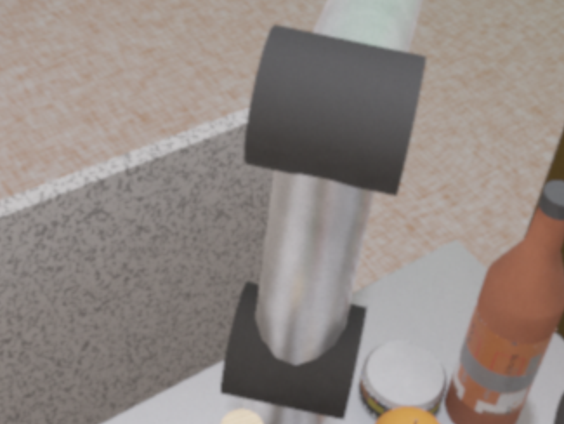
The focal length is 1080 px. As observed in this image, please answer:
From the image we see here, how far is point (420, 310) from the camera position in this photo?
1.172 meters

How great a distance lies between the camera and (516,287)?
36.47 inches

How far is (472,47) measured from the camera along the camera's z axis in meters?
2.819

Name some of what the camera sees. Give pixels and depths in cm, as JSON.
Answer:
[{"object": "can", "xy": [401, 379], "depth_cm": 106.0}]

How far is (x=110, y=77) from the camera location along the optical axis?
2576 mm

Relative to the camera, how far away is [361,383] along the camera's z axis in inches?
42.09

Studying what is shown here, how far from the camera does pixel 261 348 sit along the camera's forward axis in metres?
0.823

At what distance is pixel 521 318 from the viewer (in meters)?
0.934

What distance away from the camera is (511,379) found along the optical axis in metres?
0.993
